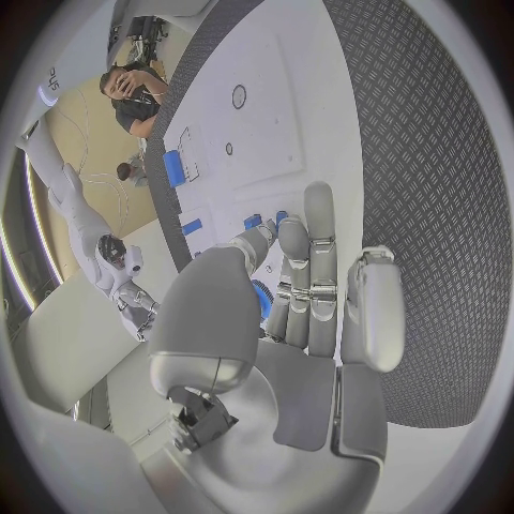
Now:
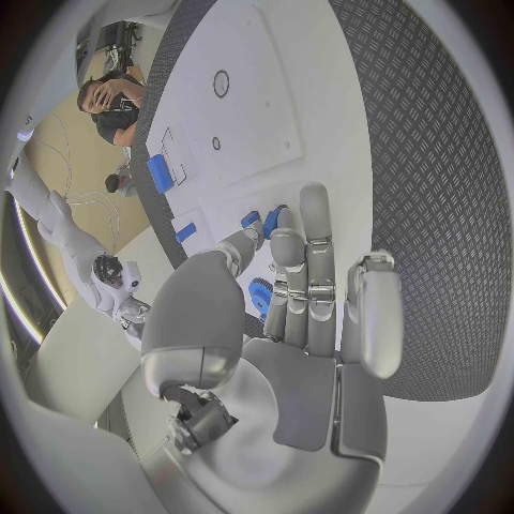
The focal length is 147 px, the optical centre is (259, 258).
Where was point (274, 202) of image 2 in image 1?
[275, 208]
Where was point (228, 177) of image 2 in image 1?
[237, 180]
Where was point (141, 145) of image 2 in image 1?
[159, 138]
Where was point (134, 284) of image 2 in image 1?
[135, 268]
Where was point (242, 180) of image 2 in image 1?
[249, 185]
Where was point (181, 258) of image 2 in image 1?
[184, 252]
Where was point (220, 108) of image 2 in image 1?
[235, 118]
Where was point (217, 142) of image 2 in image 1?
[230, 148]
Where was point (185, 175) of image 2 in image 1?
[198, 173]
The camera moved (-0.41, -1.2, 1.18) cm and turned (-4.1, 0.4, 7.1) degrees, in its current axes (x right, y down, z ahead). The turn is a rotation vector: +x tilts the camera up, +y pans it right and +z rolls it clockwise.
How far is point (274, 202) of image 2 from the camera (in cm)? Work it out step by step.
Same point in image 1: (275, 208)
Lens distortion: too large to triangulate
Depth ≈ 13.3 cm
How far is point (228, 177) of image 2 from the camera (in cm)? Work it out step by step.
Same point in image 1: (237, 180)
Lens distortion: too large to triangulate
Depth ≈ 15.0 cm
